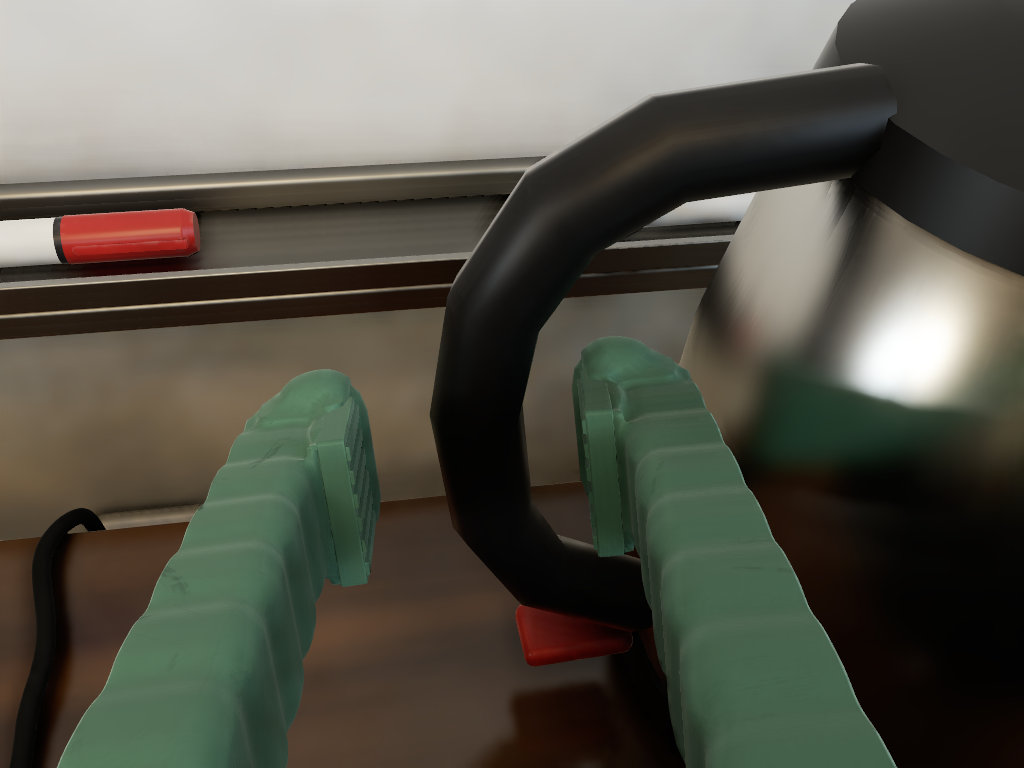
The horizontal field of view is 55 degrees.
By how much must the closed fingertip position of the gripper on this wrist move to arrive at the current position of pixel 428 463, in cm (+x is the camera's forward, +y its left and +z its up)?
(32.0, 3.8, -3.1)

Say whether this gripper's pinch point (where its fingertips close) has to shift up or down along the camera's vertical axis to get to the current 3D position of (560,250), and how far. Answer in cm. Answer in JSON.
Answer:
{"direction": "up", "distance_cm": 4.0}

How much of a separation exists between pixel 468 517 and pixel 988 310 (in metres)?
0.126

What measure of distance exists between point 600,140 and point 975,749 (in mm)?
174

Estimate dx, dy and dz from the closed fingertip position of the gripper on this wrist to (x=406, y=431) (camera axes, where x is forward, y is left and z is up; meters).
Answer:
(0.299, 0.048, -0.012)

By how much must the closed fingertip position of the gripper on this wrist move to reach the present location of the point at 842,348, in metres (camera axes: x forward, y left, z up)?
(-0.031, -0.077, 0.021)

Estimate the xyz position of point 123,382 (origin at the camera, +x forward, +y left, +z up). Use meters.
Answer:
(0.475, 0.188, 0.001)

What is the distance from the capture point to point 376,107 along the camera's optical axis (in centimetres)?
38.4

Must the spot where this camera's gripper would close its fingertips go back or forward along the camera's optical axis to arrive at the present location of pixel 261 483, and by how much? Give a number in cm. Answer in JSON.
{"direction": "back", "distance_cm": 5.0}

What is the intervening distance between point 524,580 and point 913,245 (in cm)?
13.3

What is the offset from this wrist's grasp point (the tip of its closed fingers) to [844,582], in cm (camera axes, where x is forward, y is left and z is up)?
(-1.2, -8.4, -3.1)

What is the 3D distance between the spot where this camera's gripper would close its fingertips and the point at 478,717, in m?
0.122

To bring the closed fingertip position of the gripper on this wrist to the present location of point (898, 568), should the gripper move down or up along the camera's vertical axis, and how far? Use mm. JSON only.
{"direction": "down", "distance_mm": 26}

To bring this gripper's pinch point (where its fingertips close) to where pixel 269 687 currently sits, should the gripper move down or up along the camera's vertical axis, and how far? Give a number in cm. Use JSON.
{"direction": "down", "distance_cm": 2.8}

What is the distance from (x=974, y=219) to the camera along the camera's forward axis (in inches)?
6.82

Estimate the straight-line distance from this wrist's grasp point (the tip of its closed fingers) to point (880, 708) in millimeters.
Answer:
117

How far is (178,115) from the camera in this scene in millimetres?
373

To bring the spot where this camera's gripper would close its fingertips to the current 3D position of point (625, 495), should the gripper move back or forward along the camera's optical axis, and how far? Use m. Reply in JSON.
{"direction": "back", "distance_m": 0.034}

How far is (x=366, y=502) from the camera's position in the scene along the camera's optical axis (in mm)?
215

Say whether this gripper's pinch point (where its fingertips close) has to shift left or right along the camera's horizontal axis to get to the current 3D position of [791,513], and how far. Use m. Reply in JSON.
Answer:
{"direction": "right", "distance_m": 0.072}
